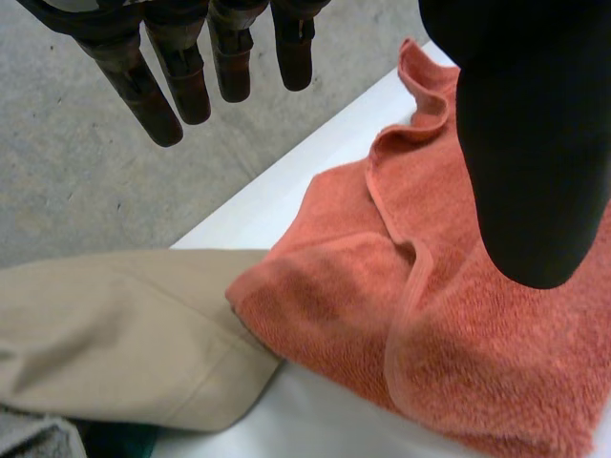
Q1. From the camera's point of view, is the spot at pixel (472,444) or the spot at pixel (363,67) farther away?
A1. The spot at pixel (363,67).

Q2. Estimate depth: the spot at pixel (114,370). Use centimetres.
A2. Approx. 19.3 cm.

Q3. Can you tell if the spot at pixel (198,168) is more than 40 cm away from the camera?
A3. Yep.

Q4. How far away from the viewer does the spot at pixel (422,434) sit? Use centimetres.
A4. Approx. 18.4 cm.

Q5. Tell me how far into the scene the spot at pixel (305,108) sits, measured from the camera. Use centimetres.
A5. Approx. 71.5 cm.

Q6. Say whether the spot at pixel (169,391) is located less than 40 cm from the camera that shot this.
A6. Yep.

